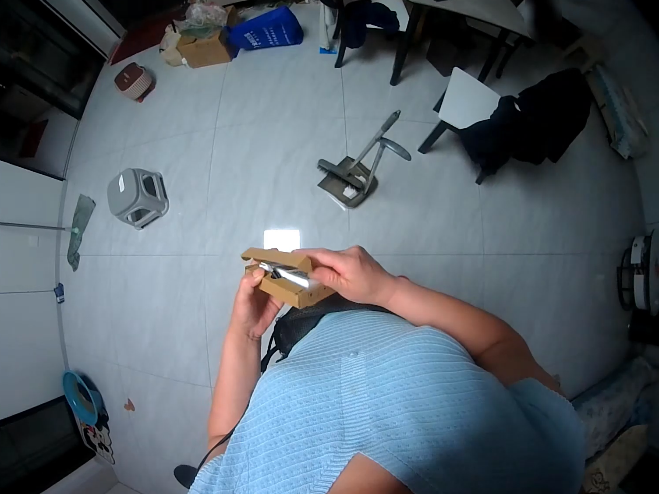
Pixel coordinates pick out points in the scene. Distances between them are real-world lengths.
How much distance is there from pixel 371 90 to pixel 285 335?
1.60 metres

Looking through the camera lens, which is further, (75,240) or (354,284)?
(75,240)

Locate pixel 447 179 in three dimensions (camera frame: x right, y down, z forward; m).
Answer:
(0.694, -0.393, 1.438)

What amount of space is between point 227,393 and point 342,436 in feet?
0.78

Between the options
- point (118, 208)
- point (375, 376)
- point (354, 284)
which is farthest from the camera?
point (118, 208)

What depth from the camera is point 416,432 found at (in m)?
0.18

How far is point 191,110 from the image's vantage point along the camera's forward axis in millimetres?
1478

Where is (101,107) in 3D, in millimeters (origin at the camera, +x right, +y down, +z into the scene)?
(-1939, -1253, 1454)

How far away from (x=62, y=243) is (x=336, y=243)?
2355 millimetres

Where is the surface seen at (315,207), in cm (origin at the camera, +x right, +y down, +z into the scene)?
(-7.4, -21.3, 142.7)

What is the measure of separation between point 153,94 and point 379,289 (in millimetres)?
2227

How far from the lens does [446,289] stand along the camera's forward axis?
1.32m

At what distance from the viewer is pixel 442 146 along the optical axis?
145.7 cm

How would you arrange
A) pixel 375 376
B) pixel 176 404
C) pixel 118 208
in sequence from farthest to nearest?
pixel 176 404 → pixel 118 208 → pixel 375 376

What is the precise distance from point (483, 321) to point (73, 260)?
2.53 metres

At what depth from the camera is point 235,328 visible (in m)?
0.38

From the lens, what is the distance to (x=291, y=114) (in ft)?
4.83

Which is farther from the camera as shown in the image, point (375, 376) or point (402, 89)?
point (402, 89)

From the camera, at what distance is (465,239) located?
139.2 centimetres

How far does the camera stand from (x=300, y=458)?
18.4cm

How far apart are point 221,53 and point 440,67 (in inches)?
63.20

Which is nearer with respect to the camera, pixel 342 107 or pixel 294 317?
pixel 294 317

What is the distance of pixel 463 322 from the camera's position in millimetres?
333
